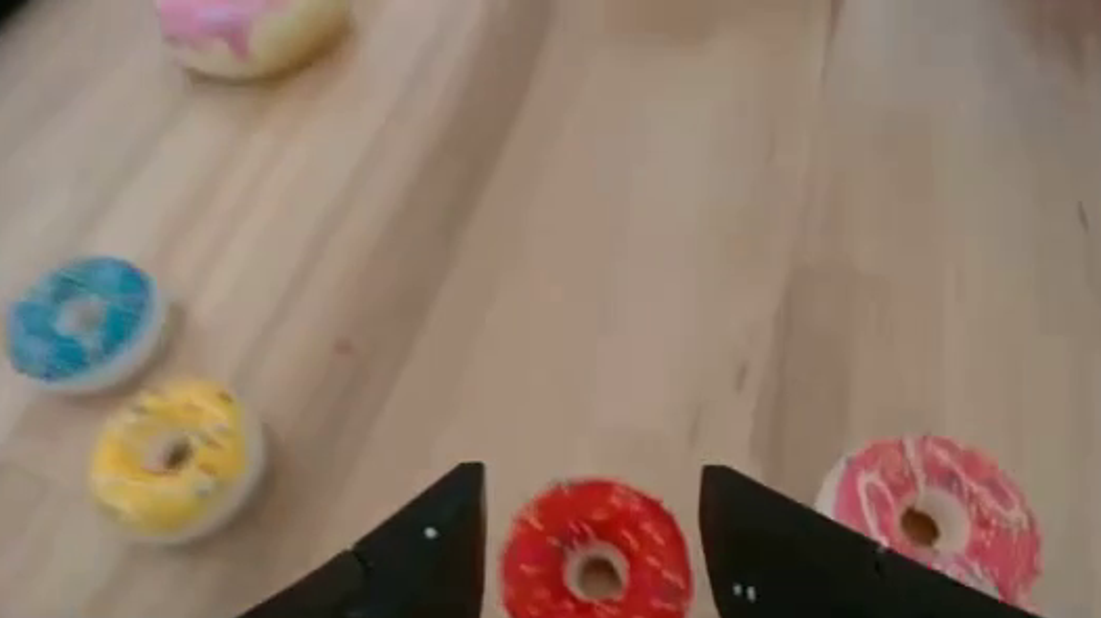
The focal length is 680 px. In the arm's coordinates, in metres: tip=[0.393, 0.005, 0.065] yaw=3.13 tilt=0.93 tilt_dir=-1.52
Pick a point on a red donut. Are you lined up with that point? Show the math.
Red donut: pixel (595, 577)
Where the gripper would land if lowered vertically: (601, 592)
Offset right in the image ≈ -0.001 m
Offset up in the image ≈ 0.004 m
Image right, in the arm's axes = (cos(yaw), sin(yaw)) = (cos(3.13), sin(3.13)) = (-1.000, 0.012)
Image up, in the arm's axes = (-sin(yaw), cos(yaw)) = (-0.012, -1.000)
Move = offset right · image right + offset up · image up = -0.001 · (-1.000, 0.012) + 0.004 · (-0.012, -1.000) = (0.001, -0.004) m
Target = tip + move = (0.393, 0.005) + (0.001, -0.004) = (0.394, 0.001) m
Length of the move = √(0.001² + (-0.004)²) = 0.004 m
Lined up (within 0.02 m)? 0.004 < 0.02, so yes
